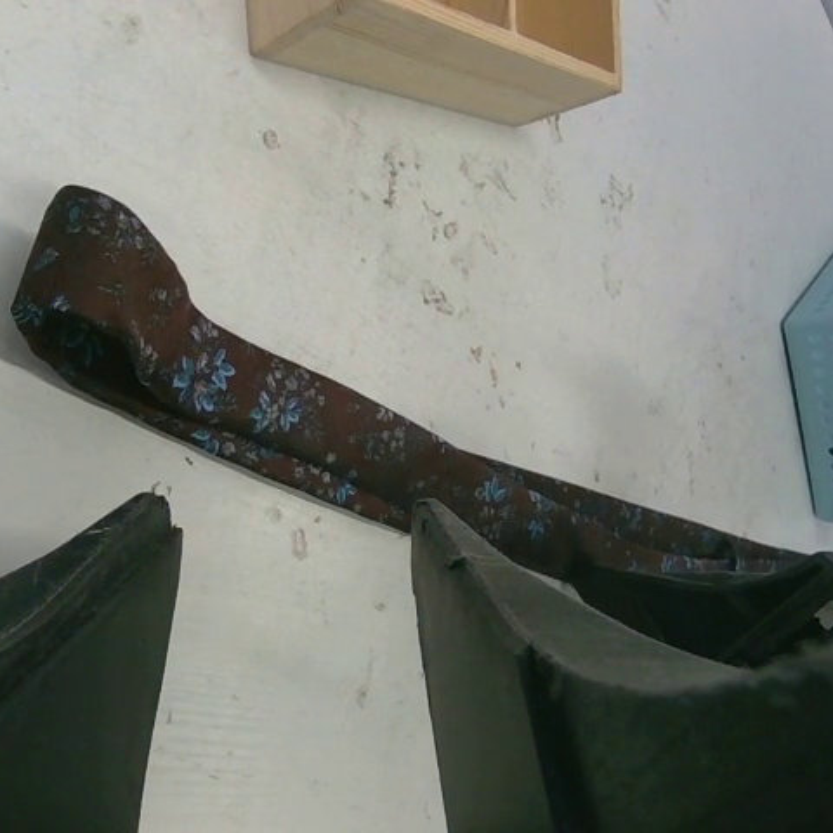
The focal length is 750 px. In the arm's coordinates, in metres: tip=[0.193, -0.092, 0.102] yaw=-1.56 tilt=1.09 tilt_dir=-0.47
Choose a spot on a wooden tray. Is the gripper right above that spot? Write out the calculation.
Wooden tray: at (505, 61)
Spot straight below the gripper: (84, 486)
Gap right in the picture ≈ 0.138 m
Gap up in the picture ≈ 0.155 m
Picture right, in the arm's axes = (cos(yaw), sin(yaw)) = (cos(-1.56), sin(-1.56)) = (0.011, -1.000)
Picture up, in the arm's axes = (-sin(yaw), cos(yaw)) = (1.000, 0.011)
Move = gap right × picture right + gap up × picture up = 0.138 × (0.011, -1.000) + 0.155 × (1.000, 0.011) = (0.157, -0.136) m
Target = tip + move = (0.193, -0.092) + (0.157, -0.136) = (0.350, -0.228) m
Distance to move = √(0.157² + (-0.136)²) = 0.208 m
Lined up (within 0.02 m)? 0.208 ≥ 0.02, so no
